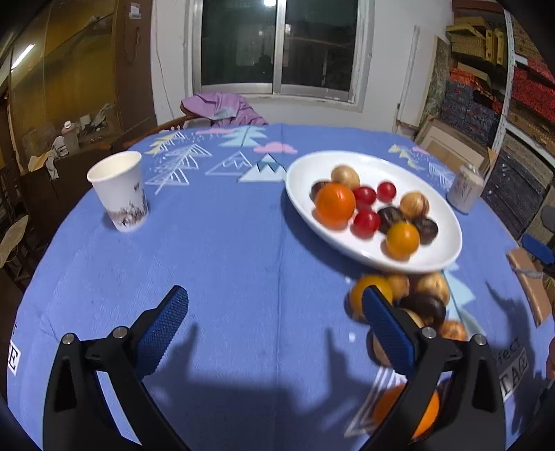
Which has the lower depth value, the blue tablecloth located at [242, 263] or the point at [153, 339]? Should be the point at [153, 339].
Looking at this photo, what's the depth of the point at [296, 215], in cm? Approximately 26.2 cm.
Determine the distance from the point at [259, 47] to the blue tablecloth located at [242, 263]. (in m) I'd say 1.464 m.
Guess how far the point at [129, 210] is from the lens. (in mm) Close to 210 mm.
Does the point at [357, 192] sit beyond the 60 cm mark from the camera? nope
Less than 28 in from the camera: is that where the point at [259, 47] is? nope
